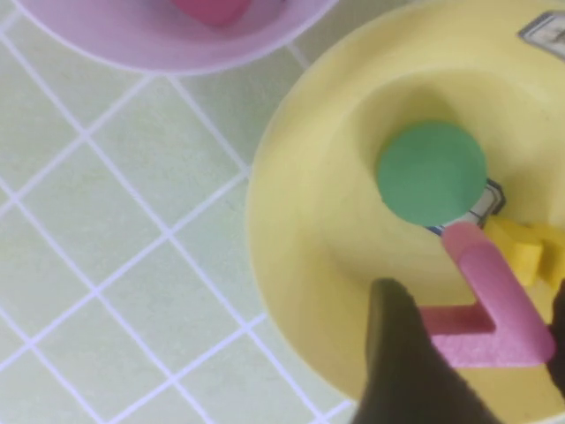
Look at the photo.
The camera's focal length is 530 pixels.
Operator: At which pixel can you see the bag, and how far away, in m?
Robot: can't see any bag
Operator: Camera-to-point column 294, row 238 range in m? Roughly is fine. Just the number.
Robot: 0.19
